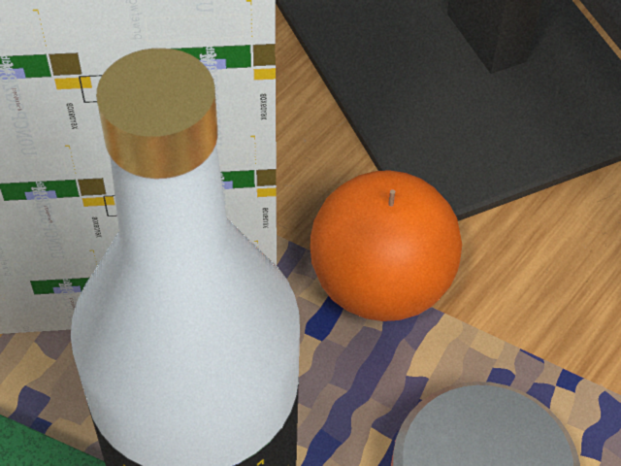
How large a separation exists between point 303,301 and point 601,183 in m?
0.187

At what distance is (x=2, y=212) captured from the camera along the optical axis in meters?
0.518

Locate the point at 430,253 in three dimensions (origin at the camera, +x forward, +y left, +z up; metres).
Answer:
(0.563, -0.057, -0.010)

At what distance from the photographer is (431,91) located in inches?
27.17

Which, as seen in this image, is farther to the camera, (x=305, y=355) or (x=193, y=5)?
(x=305, y=355)

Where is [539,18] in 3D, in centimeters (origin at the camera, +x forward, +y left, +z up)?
(72.7, -14.2, 13.2)

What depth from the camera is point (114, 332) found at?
360 millimetres

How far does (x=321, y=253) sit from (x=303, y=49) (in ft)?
0.624

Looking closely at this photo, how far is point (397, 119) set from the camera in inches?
26.66

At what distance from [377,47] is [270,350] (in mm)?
372

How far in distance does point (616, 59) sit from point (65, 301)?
0.358m

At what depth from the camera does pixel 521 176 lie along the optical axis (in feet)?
2.150

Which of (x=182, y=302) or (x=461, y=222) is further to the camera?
(x=461, y=222)

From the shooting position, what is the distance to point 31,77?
45.0 cm

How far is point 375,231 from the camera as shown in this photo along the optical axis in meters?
0.560

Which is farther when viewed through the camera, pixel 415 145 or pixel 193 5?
pixel 415 145

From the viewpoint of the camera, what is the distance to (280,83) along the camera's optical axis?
70.5 cm
